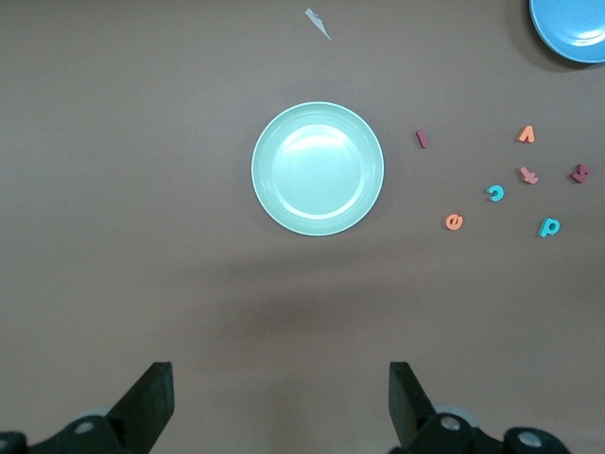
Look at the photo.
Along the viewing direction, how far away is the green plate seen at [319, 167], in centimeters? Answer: About 56.3 centimeters.
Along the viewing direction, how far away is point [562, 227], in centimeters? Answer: About 58.8 centimeters.
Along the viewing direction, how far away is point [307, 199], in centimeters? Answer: About 56.9 centimeters.
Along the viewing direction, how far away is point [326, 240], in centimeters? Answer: About 58.6 centimeters.
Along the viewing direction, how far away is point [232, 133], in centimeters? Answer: About 55.9 centimeters.
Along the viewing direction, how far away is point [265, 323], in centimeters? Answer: About 60.6 centimeters.
